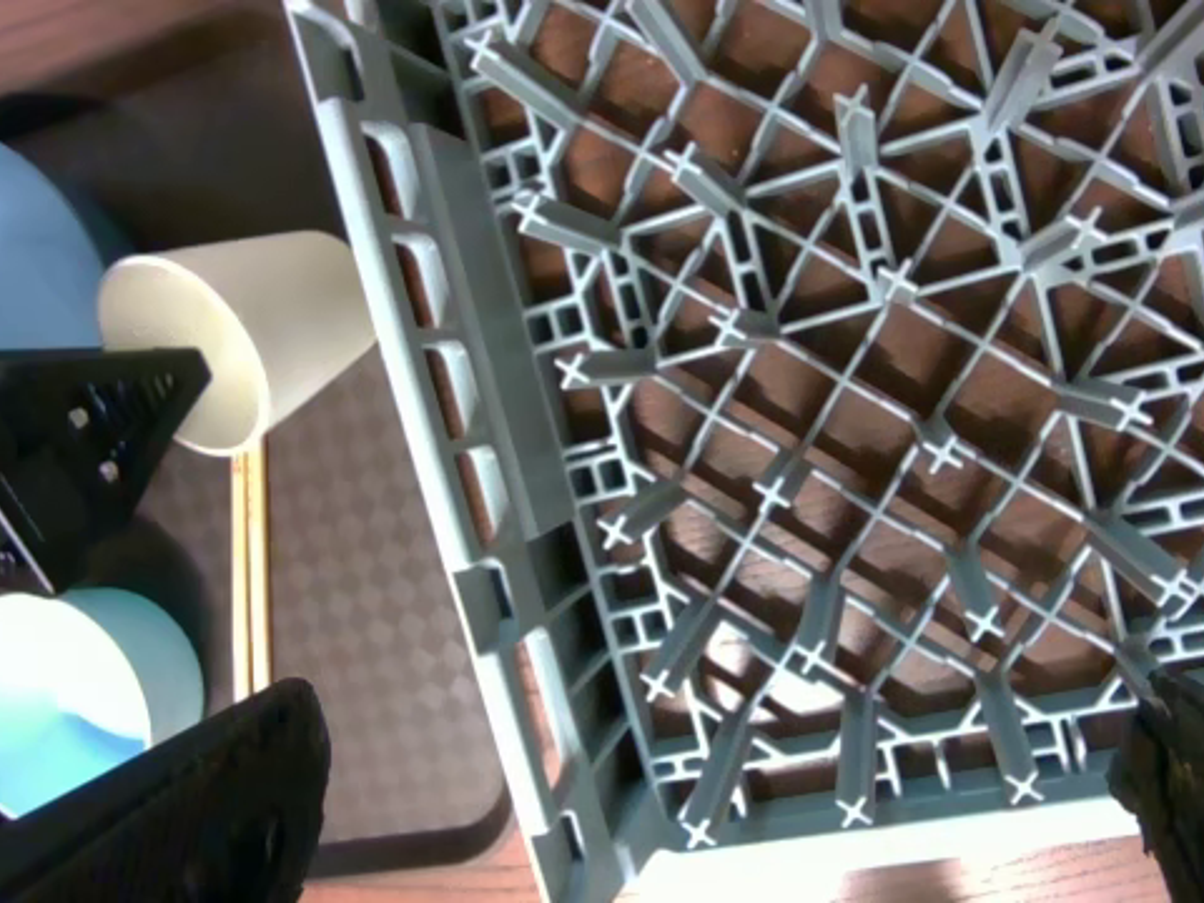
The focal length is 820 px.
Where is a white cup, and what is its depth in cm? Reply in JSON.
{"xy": [254, 299], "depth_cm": 29.7}
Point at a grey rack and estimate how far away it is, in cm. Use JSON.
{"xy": [678, 317], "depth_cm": 33.6}
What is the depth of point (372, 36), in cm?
28.8
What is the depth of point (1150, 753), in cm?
8.8
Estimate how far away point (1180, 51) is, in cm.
28.0
